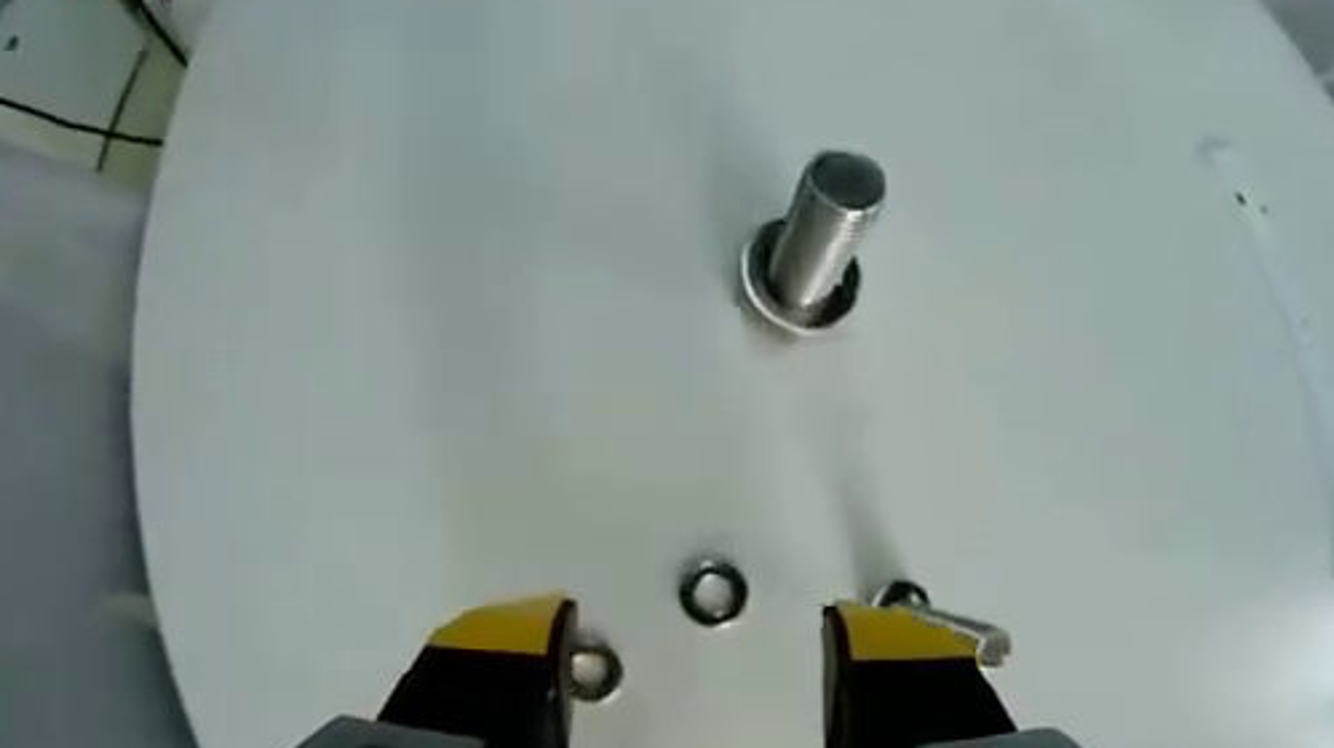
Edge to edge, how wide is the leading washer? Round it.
2cm

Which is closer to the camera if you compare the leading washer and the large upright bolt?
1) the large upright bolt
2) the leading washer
1) the large upright bolt

